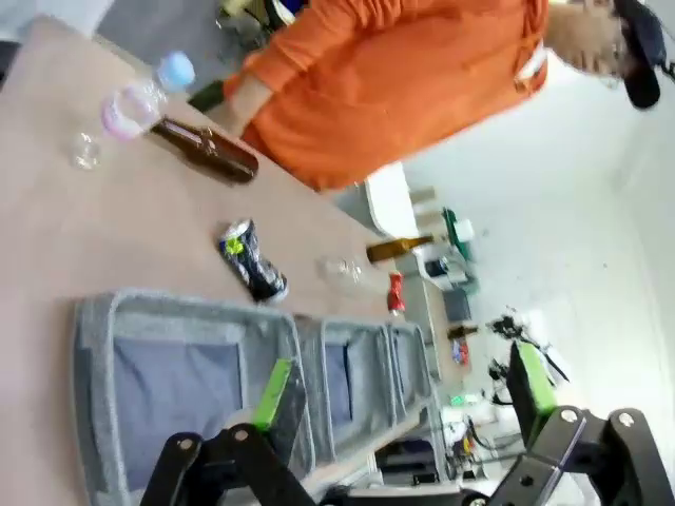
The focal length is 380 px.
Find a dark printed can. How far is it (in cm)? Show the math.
Pixel: (264, 279)
Opposite edges: (230, 226), (274, 301)
Size in pixels = √((274 - 230)² + (301 - 226)²) = 87 px
Real size ≈ 13.0 cm
Depth = focal length · real size / size in pixels = 380 · 13.0 / 87 = 56.8 cm
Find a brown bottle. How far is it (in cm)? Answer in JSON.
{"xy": [205, 148], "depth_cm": 49.3}
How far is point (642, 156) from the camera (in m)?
2.56
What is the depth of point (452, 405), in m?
2.08
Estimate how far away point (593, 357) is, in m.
2.76
